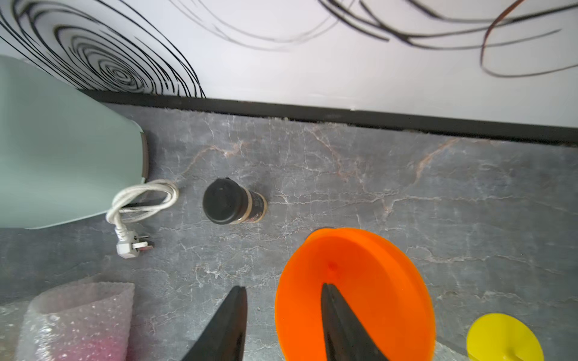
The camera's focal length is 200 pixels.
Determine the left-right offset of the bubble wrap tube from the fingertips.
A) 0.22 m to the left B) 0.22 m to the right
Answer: A)
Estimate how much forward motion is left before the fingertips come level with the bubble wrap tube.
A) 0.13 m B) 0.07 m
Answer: B)
